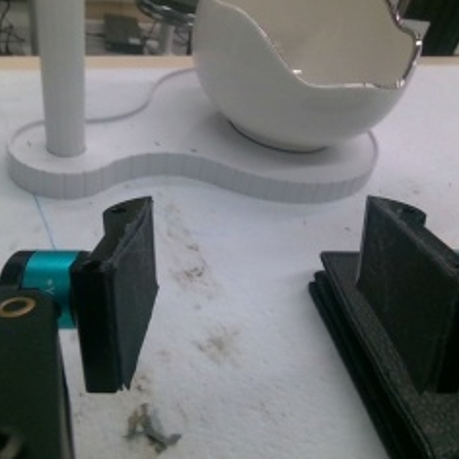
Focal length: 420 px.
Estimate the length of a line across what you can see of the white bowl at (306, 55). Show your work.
Actual size ≈ 12.5 cm
Edge pixels: (197, 71), (411, 71)
Size in pixels = 411 - 197 = 214 px
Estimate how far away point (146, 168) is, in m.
0.241
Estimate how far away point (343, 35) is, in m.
0.292
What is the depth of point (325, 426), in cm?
15.2
